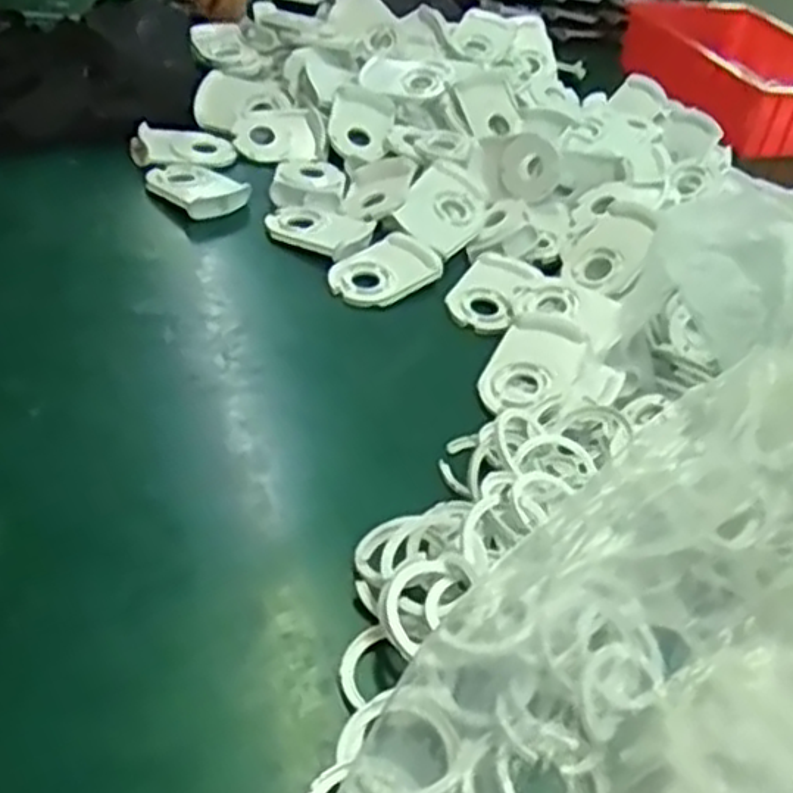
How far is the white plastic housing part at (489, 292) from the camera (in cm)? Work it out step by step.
Endpoints: (518, 259), (463, 327)
Actual size ≈ 6.4 cm
Size in pixels = √((518 − 463)² + (327 − 259)²) = 87 px
Focal length ≈ 950 px
Distance = focal length × actual size ÷ size in pixels = 950 × 6.4 ÷ 87 = 69.9 cm
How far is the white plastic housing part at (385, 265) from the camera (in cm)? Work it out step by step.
Endpoints: (338, 296), (430, 248)
Actual size ≈ 7.6 cm
Size in pixels = √((430 − 338)² + (296 − 248)²) = 104 px
Distance = focal length × actual size ÷ size in pixels = 950 × 7.6 ÷ 104 = 69.4 cm
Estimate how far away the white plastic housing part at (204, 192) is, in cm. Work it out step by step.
Endpoints: (147, 171), (239, 209)
Actual size ≈ 7.9 cm
Size in pixels = √((239 − 147)² + (209 − 171)²) = 100 px
Distance = focal length × actual size ÷ size in pixels = 950 × 7.9 ÷ 100 = 75.0 cm
